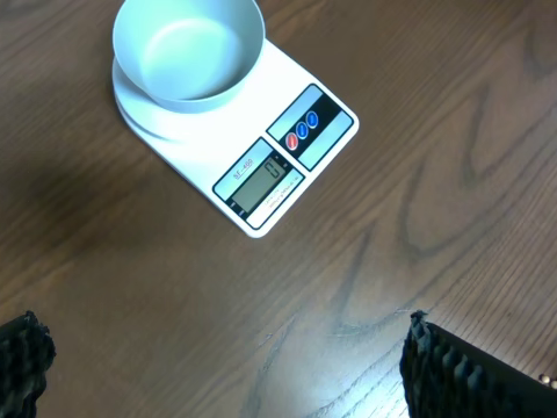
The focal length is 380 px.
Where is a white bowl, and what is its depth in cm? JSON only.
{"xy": [188, 42], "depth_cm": 34.4}
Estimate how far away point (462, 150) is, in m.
0.362
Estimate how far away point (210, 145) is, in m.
0.339
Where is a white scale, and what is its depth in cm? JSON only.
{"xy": [251, 150], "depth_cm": 34.0}
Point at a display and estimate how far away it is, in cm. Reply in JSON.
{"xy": [268, 174], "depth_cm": 33.9}
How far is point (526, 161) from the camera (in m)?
0.360
